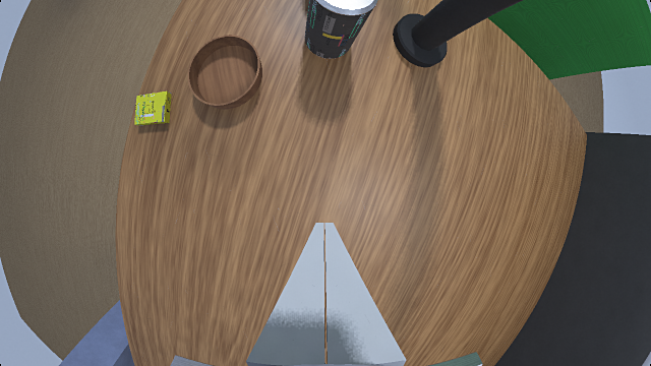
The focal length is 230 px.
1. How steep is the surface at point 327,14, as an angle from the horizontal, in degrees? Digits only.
89
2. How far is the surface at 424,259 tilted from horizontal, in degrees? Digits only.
0
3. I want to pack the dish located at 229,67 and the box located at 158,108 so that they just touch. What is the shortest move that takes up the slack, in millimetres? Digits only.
43
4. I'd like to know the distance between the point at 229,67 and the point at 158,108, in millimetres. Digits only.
115
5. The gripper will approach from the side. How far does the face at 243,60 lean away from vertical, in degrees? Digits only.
90
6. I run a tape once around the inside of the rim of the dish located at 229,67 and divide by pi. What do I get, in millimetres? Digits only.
91
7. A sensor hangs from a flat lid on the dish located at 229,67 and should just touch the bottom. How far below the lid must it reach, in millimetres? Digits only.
28
